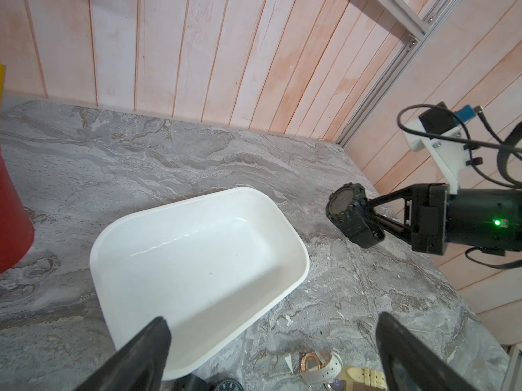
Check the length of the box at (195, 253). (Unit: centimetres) ~23.5 cm
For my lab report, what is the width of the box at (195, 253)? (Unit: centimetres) ~16.5 cm
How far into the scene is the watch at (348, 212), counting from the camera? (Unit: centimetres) ~26.1 cm
